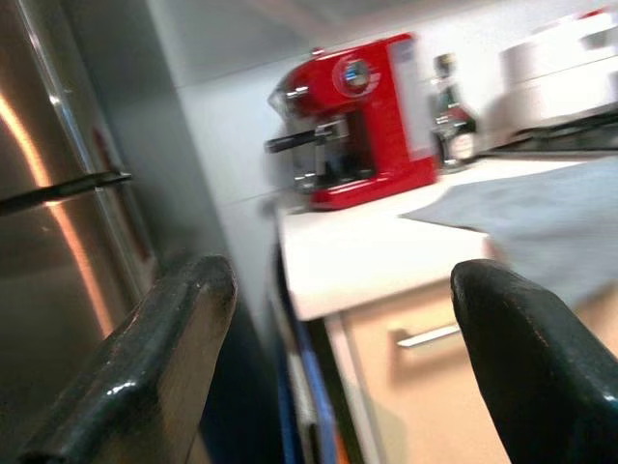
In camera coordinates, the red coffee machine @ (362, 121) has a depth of 26.9 inches.
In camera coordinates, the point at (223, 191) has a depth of 35.3 inches.
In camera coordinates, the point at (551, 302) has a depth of 2.8 inches.
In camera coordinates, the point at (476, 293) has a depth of 3.5 inches.
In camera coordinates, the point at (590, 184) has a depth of 16.4 inches.
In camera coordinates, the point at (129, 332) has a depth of 2.6 inches.
